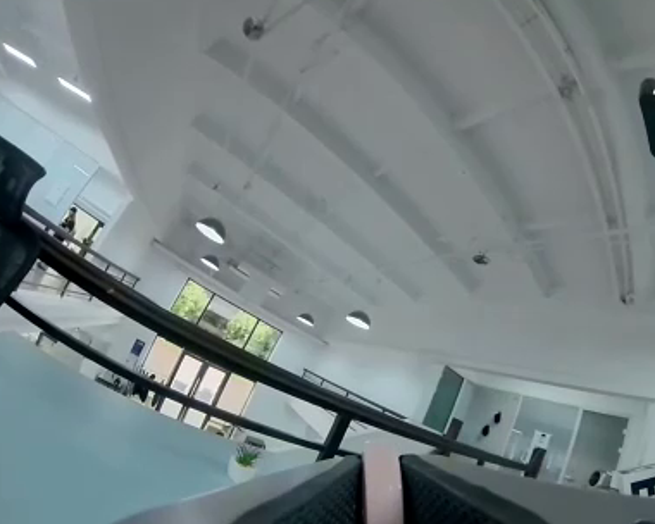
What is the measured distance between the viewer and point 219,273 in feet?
22.603

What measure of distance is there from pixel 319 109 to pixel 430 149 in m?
1.452

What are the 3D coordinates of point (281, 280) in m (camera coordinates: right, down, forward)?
(-1.246, 0.469, 7.196)

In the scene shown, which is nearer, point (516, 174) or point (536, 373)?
point (516, 174)

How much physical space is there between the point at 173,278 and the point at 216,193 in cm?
261.1

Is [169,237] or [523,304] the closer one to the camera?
[523,304]

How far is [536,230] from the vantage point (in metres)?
2.618

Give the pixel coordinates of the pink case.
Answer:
(383,507)

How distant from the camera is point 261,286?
22.966 ft

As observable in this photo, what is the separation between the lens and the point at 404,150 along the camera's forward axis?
122.67 inches

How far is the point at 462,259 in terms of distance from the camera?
4019 mm

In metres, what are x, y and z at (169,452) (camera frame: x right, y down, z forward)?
(-0.364, 0.382, 0.438)

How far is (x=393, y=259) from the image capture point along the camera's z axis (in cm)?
516.8

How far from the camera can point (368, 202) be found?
4.231 metres

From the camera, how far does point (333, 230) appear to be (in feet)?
16.387

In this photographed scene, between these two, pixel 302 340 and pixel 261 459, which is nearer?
pixel 261 459

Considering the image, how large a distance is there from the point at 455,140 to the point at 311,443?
9.283ft

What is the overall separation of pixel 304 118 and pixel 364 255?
8.946 ft
